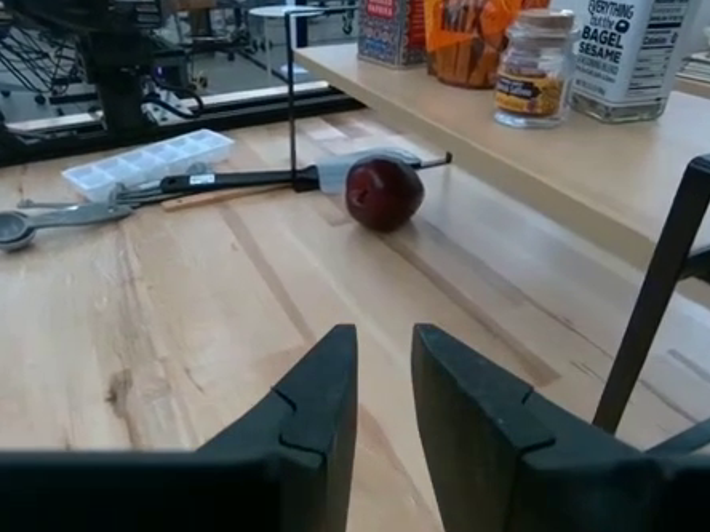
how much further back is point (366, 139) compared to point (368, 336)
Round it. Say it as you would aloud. thirty-two centimetres
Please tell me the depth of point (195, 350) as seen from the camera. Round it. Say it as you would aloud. thirty-five centimetres
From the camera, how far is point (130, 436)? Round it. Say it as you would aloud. twenty-nine centimetres
